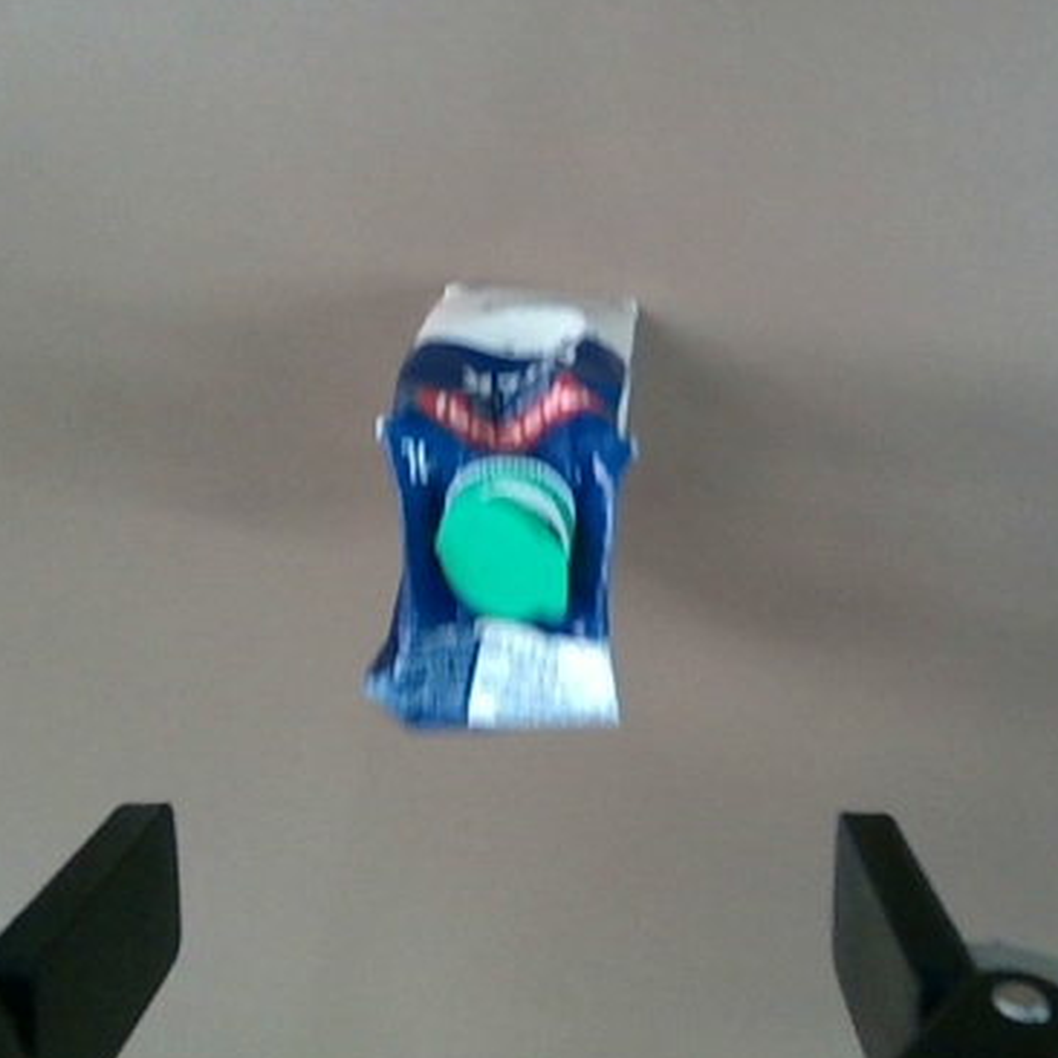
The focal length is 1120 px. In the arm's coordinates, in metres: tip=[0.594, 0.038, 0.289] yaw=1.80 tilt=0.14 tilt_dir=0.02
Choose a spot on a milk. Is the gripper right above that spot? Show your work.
Milk: pixel (504, 513)
Where the gripper would land: (549, 599)
Gap right in the image ≈ -0.010 m
Gap up in the image ≈ 0.021 m
Image right, in the arm's axes = (cos(yaw), sin(yaw)) = (cos(1.80), sin(1.80)) = (-0.227, 0.974)
Image up, in the arm's axes = (-sin(yaw), cos(yaw)) = (-0.974, -0.227)
Move = gap right · image right + gap up · image up = -0.010 · (-0.227, 0.974) + 0.021 · (-0.974, -0.227) = (-0.018, -0.015) m
Target = tip + move = (0.594, 0.038) + (-0.018, -0.015) = (0.576, 0.023) m
Distance to move = √((-0.018)² + (-0.015)²) = 0.023 m
Lined up (within 0.02 m)? 0.023 ≥ 0.02, so no
